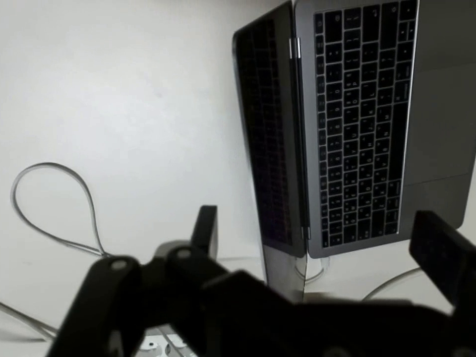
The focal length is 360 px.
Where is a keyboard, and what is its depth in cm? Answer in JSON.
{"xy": [364, 35], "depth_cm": 35.7}
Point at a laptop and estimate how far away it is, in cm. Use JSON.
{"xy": [364, 71], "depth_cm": 37.4}
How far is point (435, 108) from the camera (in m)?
0.41
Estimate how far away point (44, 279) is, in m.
0.44
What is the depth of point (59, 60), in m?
0.33
